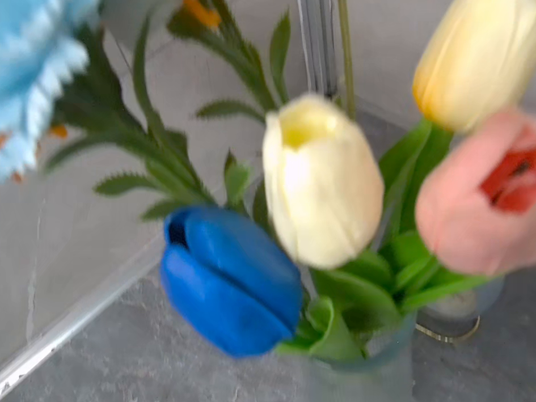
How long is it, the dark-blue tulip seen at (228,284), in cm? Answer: I'd guess 4.3 centimeters.
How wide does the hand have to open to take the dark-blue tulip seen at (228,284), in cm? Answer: roughly 2.9 centimeters
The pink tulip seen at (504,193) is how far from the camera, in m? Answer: About 0.080 meters from the camera.
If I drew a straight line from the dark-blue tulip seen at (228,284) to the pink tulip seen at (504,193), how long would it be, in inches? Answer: The distance is about 2.5 inches.
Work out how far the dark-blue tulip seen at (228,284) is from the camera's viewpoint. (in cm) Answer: Roughly 8.8 centimeters.
